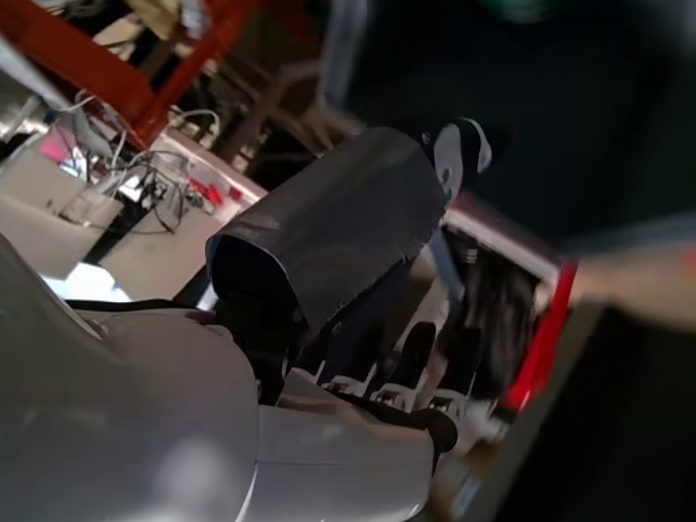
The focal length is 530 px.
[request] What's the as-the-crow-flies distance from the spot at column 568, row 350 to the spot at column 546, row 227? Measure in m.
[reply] 2.43 m
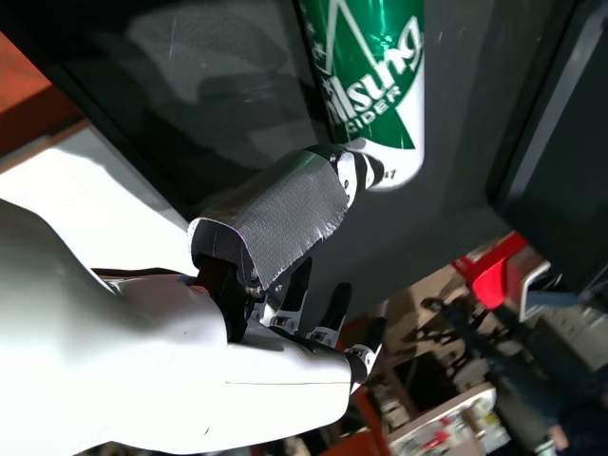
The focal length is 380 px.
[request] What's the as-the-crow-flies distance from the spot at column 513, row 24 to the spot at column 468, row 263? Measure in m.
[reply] 1.02 m
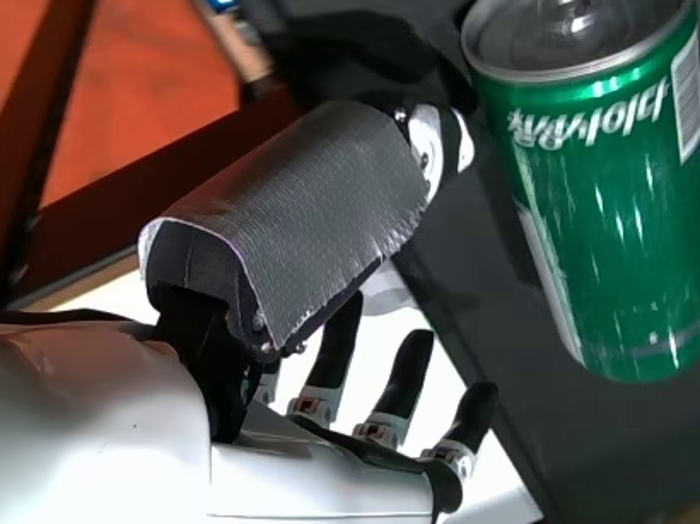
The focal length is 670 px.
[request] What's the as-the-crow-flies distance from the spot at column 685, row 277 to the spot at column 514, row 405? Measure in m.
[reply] 0.14 m
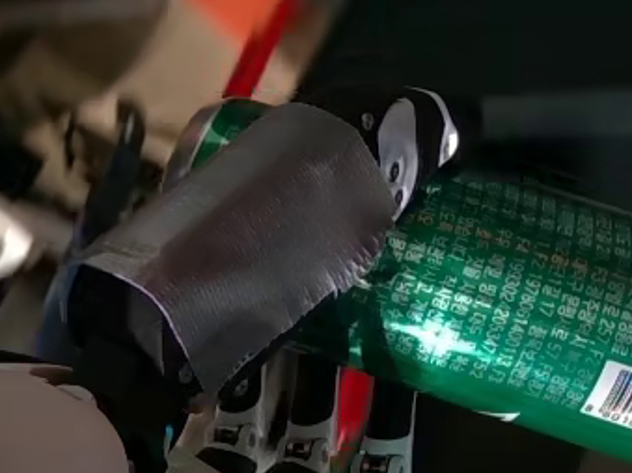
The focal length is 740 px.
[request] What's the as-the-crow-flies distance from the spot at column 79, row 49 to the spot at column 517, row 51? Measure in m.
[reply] 1.98 m
